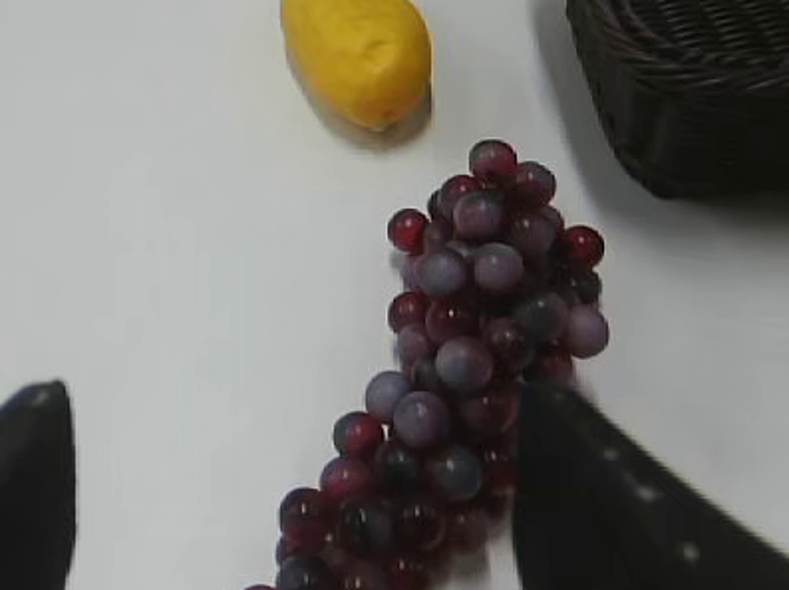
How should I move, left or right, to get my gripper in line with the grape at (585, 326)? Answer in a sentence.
For alignment with the grape at (585, 326), the direction of travel is right.
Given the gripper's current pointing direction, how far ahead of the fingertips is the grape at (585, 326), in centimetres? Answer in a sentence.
Looking down the gripper's axis, the fingertips are behind the grape at (585, 326) by 19.8cm.
